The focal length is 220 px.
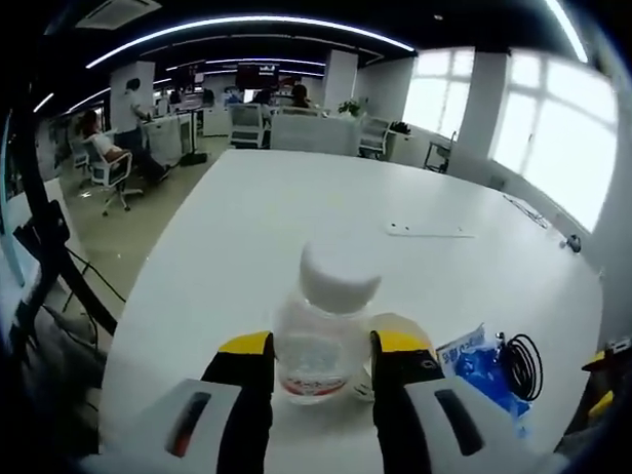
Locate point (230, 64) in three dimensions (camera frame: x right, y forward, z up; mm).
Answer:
(-2252, 3918, 4433)

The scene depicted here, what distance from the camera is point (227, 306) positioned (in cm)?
24.3

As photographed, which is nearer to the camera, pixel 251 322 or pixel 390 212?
pixel 251 322

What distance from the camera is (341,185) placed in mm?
610

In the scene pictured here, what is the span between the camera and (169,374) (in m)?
0.15

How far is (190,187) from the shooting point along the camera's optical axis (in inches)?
84.79

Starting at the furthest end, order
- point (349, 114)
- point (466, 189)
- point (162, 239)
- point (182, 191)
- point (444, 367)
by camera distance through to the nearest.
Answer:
1. point (349, 114)
2. point (182, 191)
3. point (466, 189)
4. point (162, 239)
5. point (444, 367)

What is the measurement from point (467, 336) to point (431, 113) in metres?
4.04

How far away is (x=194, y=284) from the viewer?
25.9 centimetres

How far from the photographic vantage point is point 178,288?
0.809 feet

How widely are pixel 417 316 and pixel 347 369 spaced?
0.678ft

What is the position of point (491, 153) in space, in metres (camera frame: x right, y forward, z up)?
(2.256, 1.950, 1.092)

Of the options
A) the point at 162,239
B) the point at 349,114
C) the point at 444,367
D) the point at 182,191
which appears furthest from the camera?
the point at 349,114

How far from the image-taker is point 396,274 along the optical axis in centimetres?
33.0

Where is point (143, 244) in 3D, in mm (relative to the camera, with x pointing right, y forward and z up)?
(-1374, 1314, -58)

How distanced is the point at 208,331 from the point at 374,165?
0.85 metres

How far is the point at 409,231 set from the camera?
44.7 centimetres

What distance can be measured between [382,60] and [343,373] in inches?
252.01

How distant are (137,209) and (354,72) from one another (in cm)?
558.9

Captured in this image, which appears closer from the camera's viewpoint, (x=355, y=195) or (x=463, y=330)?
(x=463, y=330)

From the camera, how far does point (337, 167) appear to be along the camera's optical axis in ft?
2.44

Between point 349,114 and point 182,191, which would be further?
point 349,114

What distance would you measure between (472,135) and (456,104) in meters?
0.72
